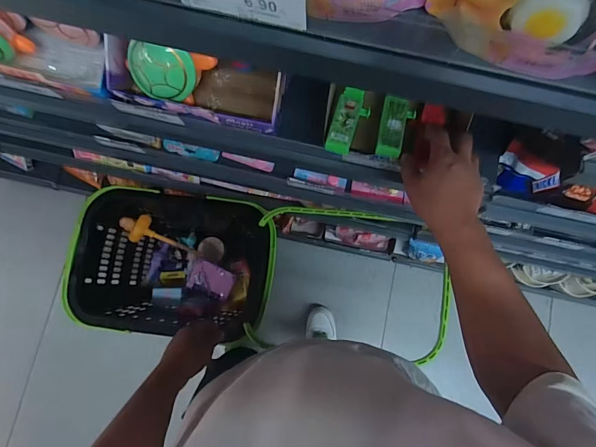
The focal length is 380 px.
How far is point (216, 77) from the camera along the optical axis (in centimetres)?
56.9

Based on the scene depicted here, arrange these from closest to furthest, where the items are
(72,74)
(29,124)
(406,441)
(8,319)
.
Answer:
(406,441)
(72,74)
(29,124)
(8,319)

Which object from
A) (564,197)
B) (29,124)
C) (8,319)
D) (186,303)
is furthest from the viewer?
(8,319)

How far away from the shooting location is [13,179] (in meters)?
1.358

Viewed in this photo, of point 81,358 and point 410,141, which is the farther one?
point 81,358

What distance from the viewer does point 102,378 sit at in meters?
1.403

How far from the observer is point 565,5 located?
0.740 ft

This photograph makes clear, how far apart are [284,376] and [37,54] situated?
0.589 m

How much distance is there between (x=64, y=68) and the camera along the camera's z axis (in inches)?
23.23

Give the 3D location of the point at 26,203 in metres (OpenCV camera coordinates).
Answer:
(-0.937, -0.069, 1.378)

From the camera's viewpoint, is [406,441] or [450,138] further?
[450,138]

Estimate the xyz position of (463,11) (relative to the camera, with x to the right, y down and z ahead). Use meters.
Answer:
(0.122, -0.155, 0.267)

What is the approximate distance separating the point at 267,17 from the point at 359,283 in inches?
45.66

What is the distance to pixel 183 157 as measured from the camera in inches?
32.31

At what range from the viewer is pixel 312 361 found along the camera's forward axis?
409 millimetres

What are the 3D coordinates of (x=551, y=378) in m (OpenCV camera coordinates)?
(0.238, 0.145, 0.334)

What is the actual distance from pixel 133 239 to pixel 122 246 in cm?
3.7

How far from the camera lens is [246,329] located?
0.949 m

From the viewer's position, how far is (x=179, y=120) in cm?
56.2

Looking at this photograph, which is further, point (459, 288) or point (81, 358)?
point (81, 358)

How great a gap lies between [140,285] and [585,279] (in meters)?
1.351

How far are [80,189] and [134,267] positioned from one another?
13.80 inches

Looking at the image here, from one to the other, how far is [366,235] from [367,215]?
0.667 ft
